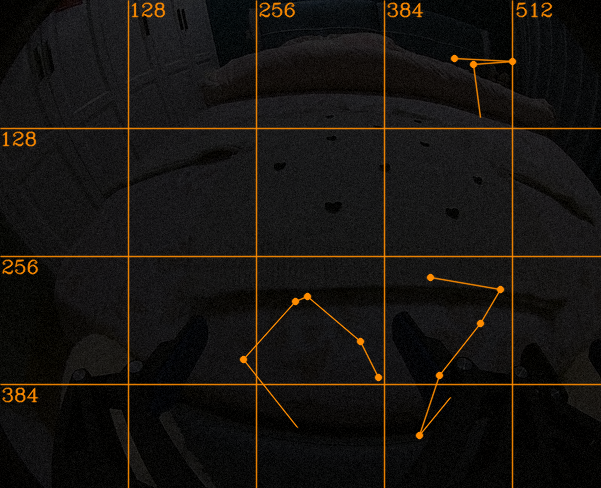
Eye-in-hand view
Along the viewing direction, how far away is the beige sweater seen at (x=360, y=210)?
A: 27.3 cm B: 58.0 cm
A
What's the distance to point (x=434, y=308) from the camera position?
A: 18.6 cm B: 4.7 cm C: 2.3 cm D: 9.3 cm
A
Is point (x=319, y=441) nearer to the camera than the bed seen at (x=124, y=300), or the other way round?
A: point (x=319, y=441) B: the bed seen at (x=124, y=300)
A
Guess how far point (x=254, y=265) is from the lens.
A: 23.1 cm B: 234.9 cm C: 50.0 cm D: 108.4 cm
A
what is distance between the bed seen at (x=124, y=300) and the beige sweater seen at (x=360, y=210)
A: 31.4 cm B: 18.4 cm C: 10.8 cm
A
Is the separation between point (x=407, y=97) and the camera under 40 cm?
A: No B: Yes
A
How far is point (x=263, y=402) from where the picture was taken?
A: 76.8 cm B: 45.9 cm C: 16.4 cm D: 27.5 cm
C
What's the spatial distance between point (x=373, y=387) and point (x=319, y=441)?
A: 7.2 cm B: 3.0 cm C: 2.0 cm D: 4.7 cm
A
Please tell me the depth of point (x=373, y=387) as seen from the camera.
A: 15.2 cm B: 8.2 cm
A
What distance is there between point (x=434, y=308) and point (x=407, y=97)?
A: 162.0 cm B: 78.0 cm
B
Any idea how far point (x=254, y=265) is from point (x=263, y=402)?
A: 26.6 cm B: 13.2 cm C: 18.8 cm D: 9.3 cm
B
